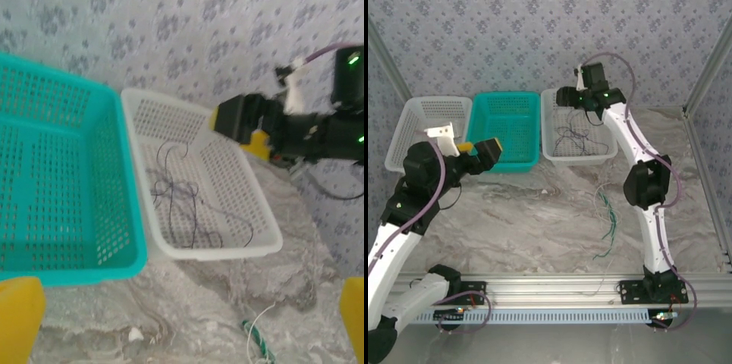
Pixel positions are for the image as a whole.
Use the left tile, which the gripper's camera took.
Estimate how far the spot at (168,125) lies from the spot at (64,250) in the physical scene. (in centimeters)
Roughly 34.8 centimeters
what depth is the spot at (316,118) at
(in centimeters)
Roughly 35.3 centimeters
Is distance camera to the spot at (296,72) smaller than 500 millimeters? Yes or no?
Yes
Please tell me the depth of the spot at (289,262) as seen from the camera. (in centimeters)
Roughly 67.0 centimeters
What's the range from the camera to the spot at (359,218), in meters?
Roughly 0.796 meters
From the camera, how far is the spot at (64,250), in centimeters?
Roughly 42.2 centimeters
